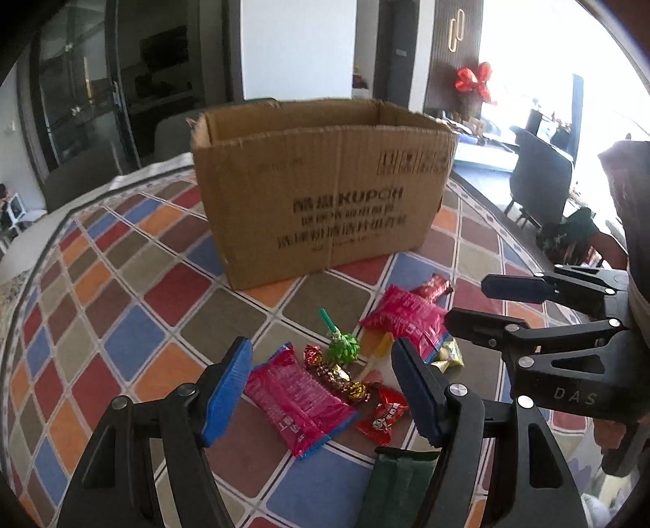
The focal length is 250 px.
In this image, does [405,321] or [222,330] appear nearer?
[405,321]

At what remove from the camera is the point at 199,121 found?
0.185m

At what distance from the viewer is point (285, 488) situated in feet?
0.421

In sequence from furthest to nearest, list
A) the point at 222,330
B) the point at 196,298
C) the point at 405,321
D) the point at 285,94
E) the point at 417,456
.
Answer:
the point at 285,94 → the point at 196,298 → the point at 222,330 → the point at 405,321 → the point at 417,456

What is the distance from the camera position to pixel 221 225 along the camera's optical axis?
17.6 centimetres

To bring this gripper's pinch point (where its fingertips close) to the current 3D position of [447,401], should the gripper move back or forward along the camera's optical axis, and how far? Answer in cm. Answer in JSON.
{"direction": "back", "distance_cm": 6.4}

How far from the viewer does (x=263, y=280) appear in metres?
0.241

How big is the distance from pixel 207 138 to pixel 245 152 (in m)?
0.120

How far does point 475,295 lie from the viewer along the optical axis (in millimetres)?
247

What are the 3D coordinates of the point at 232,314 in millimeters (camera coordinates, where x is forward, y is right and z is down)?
(226, -85, 36)

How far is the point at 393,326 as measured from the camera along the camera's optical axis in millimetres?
197

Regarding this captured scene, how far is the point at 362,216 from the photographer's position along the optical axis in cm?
21.9

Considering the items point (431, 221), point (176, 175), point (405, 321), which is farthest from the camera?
point (176, 175)

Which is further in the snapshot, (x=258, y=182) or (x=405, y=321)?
(x=405, y=321)

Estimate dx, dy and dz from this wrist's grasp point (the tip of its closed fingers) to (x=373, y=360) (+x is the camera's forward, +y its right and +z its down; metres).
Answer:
(0.059, 0.042, 0.033)

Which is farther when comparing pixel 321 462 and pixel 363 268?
pixel 363 268

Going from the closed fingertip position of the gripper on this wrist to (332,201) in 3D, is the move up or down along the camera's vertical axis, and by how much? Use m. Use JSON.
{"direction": "up", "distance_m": 0.095}

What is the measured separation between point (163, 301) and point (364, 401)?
0.223m

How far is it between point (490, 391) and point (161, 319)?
328mm

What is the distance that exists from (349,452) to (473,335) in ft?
0.390

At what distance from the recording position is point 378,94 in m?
2.707

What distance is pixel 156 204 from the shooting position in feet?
1.202

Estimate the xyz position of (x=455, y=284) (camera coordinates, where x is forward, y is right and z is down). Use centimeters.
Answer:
(25.7, 15.3, 0.9)

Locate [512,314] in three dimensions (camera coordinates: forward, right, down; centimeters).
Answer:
(22.9, 22.3, 4.5)

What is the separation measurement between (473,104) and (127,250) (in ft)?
9.801

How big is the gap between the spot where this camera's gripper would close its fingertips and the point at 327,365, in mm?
58

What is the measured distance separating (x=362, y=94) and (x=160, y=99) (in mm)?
2665
